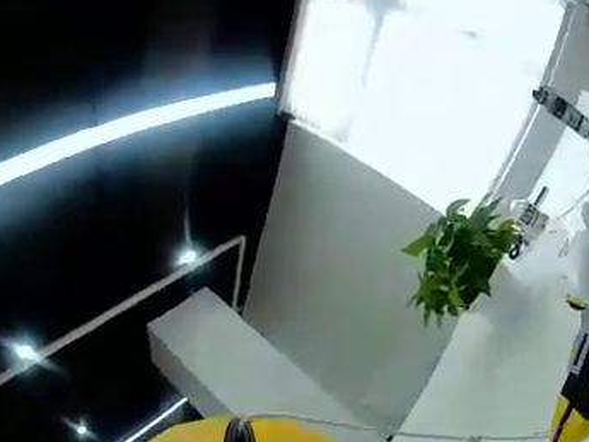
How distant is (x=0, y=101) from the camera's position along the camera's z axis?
1.269 meters

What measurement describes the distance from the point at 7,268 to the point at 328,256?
2503mm

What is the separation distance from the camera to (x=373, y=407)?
131.65 inches

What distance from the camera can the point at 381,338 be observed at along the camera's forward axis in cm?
302.3

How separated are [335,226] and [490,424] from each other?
2.477 metres

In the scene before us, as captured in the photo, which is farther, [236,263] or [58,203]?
[236,263]

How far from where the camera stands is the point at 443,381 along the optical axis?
41.26 inches

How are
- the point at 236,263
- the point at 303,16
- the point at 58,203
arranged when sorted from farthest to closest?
the point at 236,263 → the point at 303,16 → the point at 58,203

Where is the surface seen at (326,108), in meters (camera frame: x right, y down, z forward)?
(0.269, -0.864, 2.690)

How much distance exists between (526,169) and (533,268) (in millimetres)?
1247

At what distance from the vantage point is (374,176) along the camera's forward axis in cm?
258.6

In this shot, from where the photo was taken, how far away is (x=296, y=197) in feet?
10.233

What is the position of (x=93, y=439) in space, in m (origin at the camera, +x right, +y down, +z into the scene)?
(-2.309, 2.619, 3.221)

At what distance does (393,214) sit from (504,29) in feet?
5.024

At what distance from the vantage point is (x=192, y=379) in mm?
2660

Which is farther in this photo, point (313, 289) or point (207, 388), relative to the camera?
point (313, 289)

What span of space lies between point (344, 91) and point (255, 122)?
757 mm

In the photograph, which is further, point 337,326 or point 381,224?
point 337,326

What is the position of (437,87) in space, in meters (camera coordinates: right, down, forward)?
(0.959, -0.863, 2.113)

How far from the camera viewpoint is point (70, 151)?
4.718ft

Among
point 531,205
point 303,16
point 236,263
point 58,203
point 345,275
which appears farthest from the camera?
point 236,263

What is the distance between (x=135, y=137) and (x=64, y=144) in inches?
27.61

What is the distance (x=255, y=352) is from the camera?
2.897 meters
